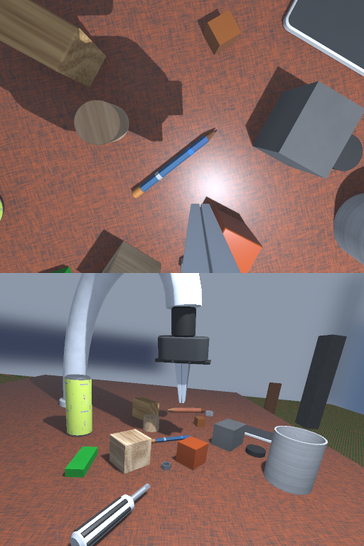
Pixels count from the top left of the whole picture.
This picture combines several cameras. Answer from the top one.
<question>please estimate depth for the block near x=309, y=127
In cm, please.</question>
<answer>From the viewpoint of this photo, the block near x=309, y=127 is 16.0 centimetres away.</answer>
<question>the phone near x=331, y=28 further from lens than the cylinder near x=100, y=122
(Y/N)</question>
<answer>Y</answer>
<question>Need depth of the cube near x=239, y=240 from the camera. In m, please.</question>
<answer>The cube near x=239, y=240 sits 0.173 metres from the camera.</answer>
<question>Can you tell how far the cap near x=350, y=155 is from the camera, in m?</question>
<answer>Relative to the camera, the cap near x=350, y=155 sits at a depth of 0.207 metres.</answer>
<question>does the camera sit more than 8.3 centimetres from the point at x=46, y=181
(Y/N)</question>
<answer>Y</answer>
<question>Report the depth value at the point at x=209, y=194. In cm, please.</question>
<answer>The distance between the lens and the point at x=209, y=194 is 21.3 centimetres.</answer>
